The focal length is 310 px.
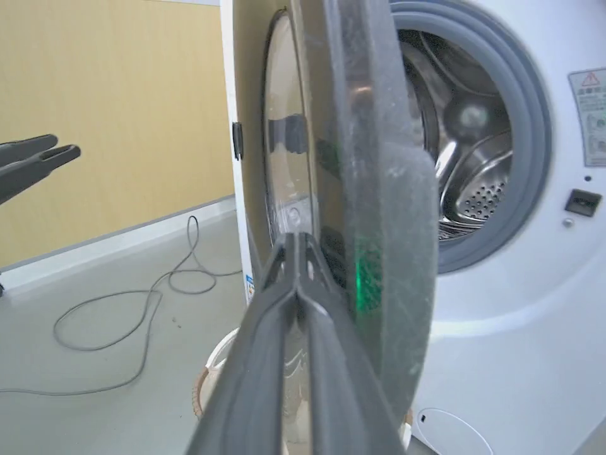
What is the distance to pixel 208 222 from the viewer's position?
127.6 cm

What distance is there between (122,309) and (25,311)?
0.273 meters

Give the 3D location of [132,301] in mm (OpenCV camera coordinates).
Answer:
(-482, 210, 854)

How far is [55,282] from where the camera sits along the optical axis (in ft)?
3.008

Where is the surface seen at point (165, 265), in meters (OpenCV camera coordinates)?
(-0.455, 0.127, 1.010)

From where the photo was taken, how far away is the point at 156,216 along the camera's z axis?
44.07 inches

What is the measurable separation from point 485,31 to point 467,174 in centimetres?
45.9

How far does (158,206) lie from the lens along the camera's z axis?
1112mm

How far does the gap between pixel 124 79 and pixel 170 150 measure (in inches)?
10.09

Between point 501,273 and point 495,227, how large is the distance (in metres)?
0.055

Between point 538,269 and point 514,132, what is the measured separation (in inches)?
5.62

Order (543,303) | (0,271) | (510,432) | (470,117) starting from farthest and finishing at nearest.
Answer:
(0,271)
(470,117)
(510,432)
(543,303)

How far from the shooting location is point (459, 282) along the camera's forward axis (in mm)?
389

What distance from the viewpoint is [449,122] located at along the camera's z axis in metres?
0.676

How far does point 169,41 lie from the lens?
0.935 meters

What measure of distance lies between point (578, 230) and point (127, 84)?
108.6 cm

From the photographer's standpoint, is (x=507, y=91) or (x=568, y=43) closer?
(x=568, y=43)

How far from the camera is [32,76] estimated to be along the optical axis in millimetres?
740

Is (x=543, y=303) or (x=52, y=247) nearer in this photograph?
(x=543, y=303)

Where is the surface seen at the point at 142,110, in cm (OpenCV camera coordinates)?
(-50.8, -37.0, 95.6)

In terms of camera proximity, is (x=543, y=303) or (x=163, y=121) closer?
(x=543, y=303)

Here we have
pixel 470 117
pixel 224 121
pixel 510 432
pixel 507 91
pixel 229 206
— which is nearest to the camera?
pixel 507 91

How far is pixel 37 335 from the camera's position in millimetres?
736
